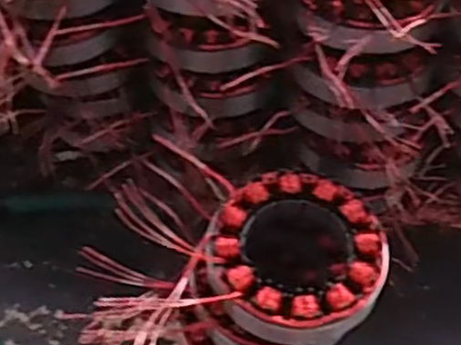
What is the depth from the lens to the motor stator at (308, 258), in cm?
35.4
